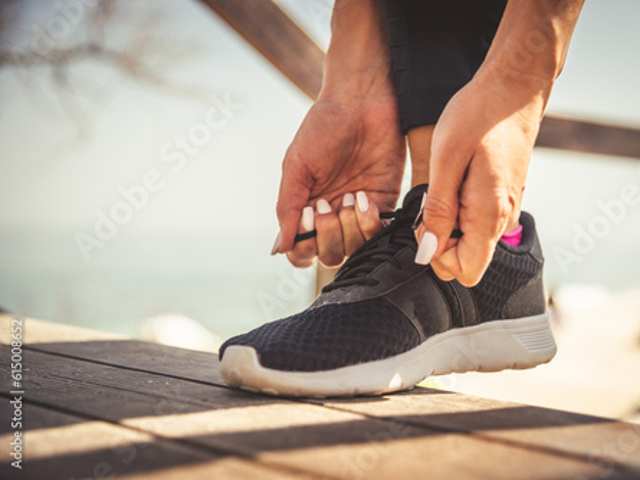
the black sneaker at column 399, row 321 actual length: 24.6 cm.
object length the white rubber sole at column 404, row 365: 24.9 cm.
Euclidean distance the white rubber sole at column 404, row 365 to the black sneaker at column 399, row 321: 3.2 cm.
